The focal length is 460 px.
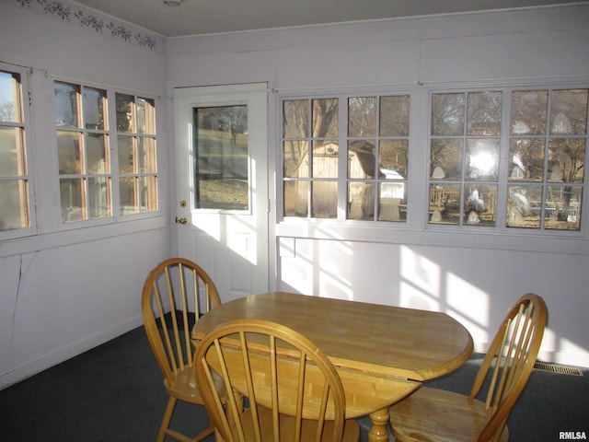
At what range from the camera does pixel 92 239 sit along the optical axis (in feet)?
11.0

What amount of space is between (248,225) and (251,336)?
222cm

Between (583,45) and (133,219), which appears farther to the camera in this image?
(133,219)

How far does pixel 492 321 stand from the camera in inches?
133

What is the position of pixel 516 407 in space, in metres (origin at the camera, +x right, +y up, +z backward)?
(1.26, -1.06, -2.64)

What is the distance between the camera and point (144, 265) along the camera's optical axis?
3873 millimetres

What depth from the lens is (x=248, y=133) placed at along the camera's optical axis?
388 cm

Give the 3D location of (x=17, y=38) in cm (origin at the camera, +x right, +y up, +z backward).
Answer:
(-165, 109, -278)

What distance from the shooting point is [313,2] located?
3.05m

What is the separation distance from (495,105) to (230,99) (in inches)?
81.0

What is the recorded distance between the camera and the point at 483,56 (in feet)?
10.6

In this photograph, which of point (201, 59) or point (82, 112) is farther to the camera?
point (201, 59)

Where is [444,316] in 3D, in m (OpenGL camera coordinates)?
(0.65, -0.41, -2.02)

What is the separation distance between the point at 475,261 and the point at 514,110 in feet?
3.63

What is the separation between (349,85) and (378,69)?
0.24m

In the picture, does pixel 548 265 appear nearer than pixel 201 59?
Yes

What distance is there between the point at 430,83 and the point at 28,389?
10.8 ft

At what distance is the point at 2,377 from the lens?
277 cm

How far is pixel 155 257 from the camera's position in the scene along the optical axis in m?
4.00

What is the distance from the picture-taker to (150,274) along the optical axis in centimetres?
213

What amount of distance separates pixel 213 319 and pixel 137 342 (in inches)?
71.0
